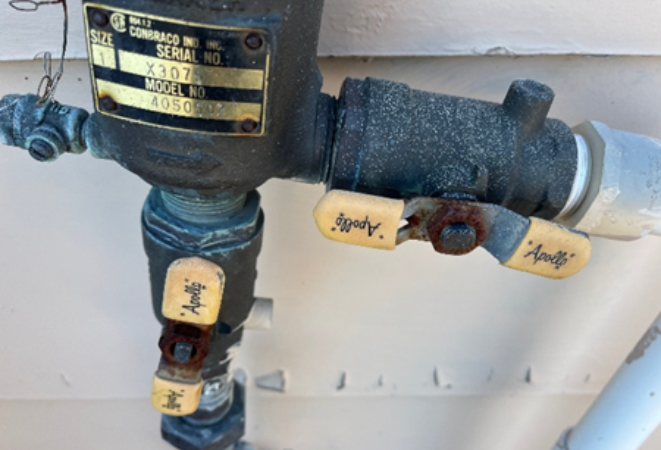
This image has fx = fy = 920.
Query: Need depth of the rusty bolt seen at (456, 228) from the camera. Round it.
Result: Looks like 12 in.
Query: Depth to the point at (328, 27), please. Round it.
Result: Depth: 15 in.
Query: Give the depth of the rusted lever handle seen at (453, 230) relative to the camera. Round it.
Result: Estimated at 12 in.
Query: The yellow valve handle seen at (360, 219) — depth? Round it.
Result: 13 in.
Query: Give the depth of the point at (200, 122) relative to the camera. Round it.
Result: Around 12 in.
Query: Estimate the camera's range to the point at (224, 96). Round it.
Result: The point at (224, 96) sits about 12 in away.
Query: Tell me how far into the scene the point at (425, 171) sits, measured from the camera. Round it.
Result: Close to 13 in.
